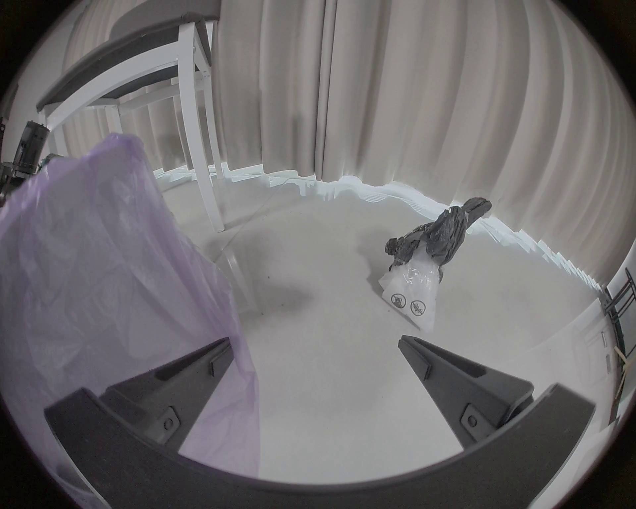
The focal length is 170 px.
Estimate how far the spot at pixel (223, 108) lies from the spot at pixel (217, 262) in the physical scene.
A) 21.8 inches
B) 10.8 inches
C) 5.4 inches
D) 2.7 inches
A
Tell me how far it is between the spot at pixel (205, 184) and the spot at pixel (270, 134).
A) 13.2 inches
B) 28.4 inches
A
Is distance camera to the spot at pixel (217, 262) smaller than 16 inches?
A) No
B) Yes
B
